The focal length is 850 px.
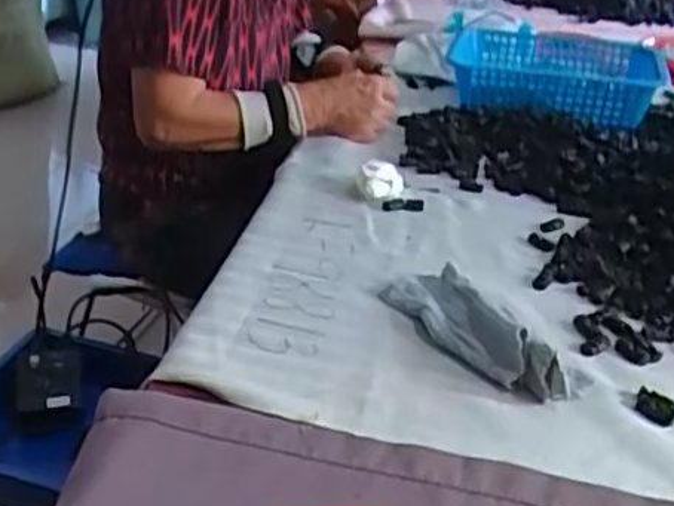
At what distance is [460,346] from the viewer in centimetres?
65.8

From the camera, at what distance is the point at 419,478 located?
0.528 m

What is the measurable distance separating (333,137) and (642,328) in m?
0.486

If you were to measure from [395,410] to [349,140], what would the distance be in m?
0.560

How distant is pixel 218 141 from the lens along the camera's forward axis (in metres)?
1.031

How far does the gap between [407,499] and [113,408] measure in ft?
0.651

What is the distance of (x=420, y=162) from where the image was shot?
1.052 meters

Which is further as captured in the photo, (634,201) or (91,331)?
(91,331)

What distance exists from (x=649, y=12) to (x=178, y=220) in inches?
52.56

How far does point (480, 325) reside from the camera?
669 mm

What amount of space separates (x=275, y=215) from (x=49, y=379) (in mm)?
366

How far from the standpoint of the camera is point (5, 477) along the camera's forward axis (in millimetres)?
858

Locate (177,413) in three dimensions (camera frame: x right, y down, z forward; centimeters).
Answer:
(-10.5, 10.6, 55.6)

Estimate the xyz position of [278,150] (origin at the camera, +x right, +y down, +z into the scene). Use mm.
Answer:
(-74, -129, 1060)

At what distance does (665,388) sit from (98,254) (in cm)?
80.4

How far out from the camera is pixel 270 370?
618mm

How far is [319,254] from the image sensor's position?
0.781 meters

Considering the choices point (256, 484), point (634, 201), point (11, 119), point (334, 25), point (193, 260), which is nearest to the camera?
point (256, 484)

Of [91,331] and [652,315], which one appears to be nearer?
[652,315]

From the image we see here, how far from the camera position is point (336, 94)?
103.1 cm

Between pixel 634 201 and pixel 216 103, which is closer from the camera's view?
pixel 634 201

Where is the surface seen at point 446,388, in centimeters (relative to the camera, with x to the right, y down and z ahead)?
(8.0, 9.9, 62.3)

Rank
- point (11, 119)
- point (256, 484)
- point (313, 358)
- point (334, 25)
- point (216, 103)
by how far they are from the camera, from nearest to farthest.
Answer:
point (256, 484), point (313, 358), point (216, 103), point (334, 25), point (11, 119)
